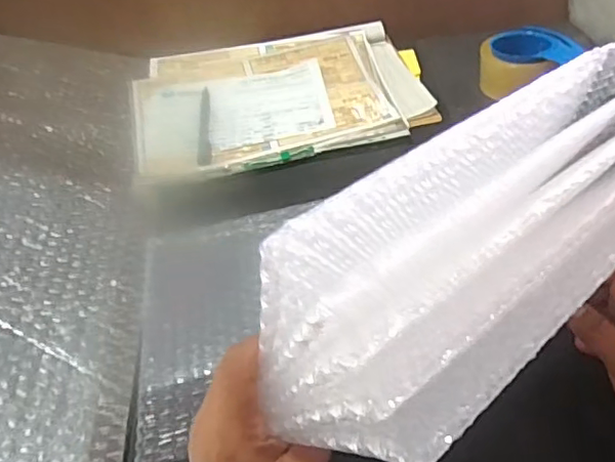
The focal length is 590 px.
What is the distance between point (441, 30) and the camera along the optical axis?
89.5cm

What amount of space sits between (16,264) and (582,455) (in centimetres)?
47.7

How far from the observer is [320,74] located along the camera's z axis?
0.776m

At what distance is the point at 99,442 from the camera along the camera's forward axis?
1.469ft

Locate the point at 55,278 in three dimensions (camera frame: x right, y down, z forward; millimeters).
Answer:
(-210, 39, 549)

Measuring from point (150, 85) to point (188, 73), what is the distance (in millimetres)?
52

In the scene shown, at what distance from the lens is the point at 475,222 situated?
0.216 m

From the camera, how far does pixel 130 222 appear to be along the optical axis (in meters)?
0.614

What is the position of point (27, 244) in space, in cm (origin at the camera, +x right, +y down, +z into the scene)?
(-24.3, 1.0, 57.2)

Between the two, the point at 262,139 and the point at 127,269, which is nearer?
the point at 127,269

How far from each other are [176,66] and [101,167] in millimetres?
227

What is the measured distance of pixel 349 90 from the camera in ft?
2.466

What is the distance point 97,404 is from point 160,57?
0.520 m

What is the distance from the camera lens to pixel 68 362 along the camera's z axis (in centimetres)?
49.1

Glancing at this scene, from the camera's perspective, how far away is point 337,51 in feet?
2.649

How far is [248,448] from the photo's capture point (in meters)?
0.290

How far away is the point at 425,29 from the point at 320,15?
0.166 metres

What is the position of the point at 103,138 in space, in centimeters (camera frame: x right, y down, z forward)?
(-22.2, -10.5, 70.4)

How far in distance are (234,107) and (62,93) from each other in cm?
20.4
